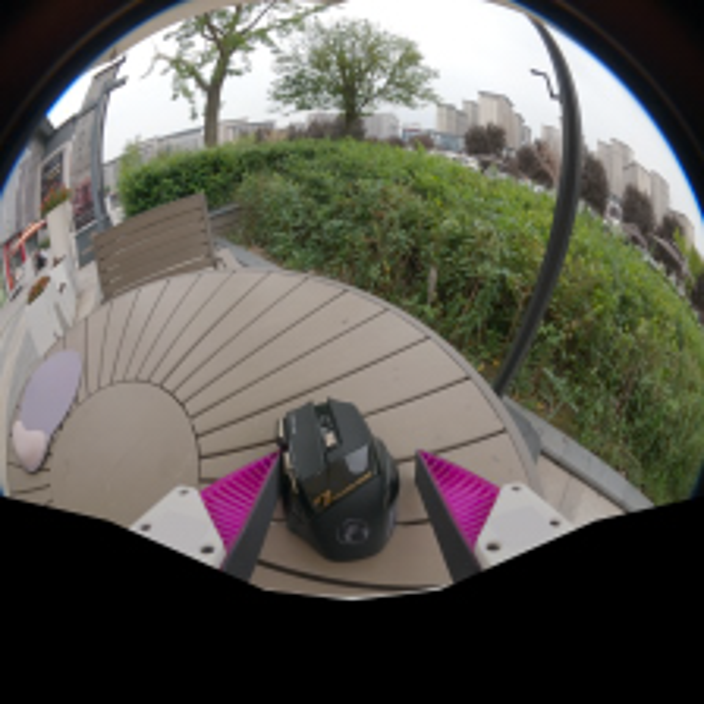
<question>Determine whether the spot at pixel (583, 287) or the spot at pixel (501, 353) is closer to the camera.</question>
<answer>The spot at pixel (583, 287) is nearer the lens.</answer>
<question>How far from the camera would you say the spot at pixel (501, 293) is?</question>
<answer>Estimated at 1.20 m.</answer>
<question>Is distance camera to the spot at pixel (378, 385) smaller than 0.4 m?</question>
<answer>yep</answer>
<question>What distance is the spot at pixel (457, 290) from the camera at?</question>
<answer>It's about 1.38 m away.</answer>
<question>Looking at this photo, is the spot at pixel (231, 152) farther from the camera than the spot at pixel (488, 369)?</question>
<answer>yep</answer>
